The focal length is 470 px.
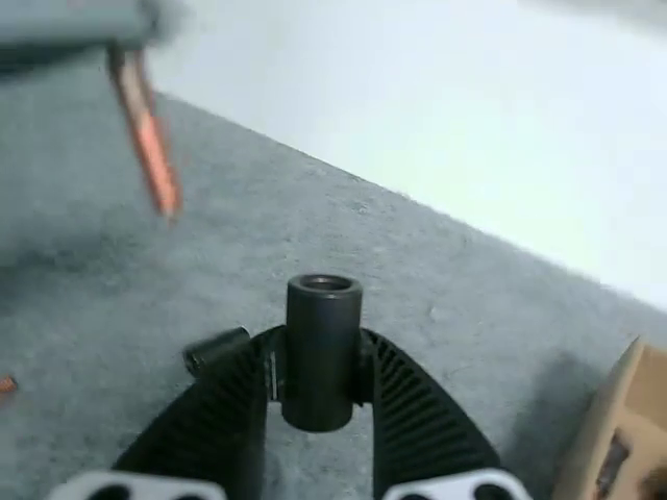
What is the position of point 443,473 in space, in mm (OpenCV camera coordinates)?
(16, 37, 78)

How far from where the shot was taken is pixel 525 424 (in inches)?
10.97

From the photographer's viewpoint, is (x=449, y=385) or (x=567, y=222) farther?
(x=567, y=222)

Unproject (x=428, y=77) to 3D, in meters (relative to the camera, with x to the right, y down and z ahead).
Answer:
(0.077, -0.161, 0.438)

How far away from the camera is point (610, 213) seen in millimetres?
409

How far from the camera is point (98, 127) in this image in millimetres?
484

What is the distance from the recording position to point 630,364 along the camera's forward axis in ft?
0.872

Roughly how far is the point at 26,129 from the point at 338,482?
0.440m

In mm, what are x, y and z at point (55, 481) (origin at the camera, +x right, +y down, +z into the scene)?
(-121, 96, 195)

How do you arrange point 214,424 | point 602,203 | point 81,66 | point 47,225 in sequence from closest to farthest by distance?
1. point 214,424
2. point 47,225
3. point 602,203
4. point 81,66

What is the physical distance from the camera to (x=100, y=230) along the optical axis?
0.343 meters

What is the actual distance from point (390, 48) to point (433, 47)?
4.2 cm

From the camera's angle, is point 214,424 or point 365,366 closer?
point 214,424

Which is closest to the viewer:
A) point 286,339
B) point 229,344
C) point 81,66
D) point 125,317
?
point 286,339

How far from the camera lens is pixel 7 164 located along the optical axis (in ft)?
1.287

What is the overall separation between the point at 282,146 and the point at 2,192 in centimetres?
27.4

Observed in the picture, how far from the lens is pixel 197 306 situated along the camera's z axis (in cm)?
29.9

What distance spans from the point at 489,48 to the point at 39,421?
0.409m

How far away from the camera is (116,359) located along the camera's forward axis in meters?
0.253

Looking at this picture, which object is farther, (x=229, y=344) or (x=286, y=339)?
(x=229, y=344)

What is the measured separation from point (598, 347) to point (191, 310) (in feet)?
0.971

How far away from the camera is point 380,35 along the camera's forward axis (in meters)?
0.445

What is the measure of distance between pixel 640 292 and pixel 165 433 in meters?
0.450
